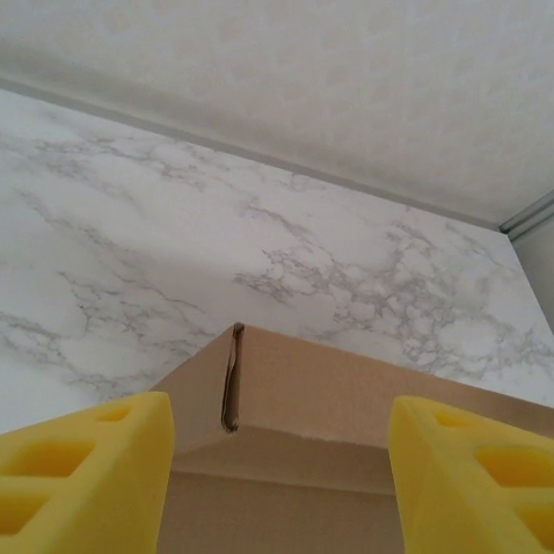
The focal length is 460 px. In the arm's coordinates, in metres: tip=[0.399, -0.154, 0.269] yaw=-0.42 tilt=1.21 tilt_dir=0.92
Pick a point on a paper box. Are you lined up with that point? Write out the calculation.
Paper box: at (315, 395)
Spot straight below the gripper: (71, 533)
Error right in the image ≈ 0.073 m
Error up in the image ≈ 0.051 m
Image right, in the arm's axes = (cos(yaw), sin(yaw)) = (cos(-0.42), sin(-0.42)) = (0.913, -0.408)
Image up, in the arm's axes = (-sin(yaw), cos(yaw)) = (0.408, 0.913)
Move = error right × image right + error up × image up = 0.073 × (0.913, -0.408) + 0.051 × (0.408, 0.913) = (0.087, 0.017) m
Goal = tip + move = (0.399, -0.154) + (0.087, 0.017) = (0.486, -0.137) m
Length of the move = √(0.087² + 0.017²) = 0.089 m
Lined up (within 0.02 m)? 0.089 ≥ 0.02, so no
